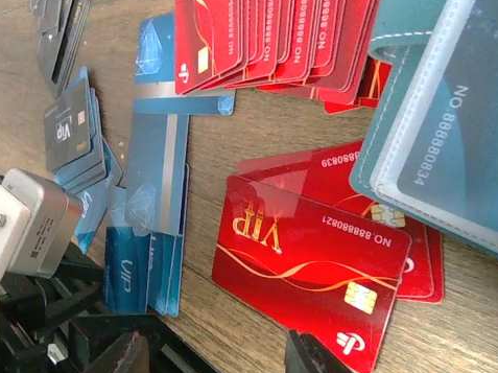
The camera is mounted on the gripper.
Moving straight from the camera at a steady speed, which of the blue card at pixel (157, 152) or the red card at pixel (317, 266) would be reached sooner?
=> The red card
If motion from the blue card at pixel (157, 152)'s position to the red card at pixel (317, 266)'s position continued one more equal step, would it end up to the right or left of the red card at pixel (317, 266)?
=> Right
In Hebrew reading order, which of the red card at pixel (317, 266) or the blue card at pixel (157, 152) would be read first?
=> The red card
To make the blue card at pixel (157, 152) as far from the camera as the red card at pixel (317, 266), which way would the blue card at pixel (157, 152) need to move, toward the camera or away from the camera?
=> Toward the camera
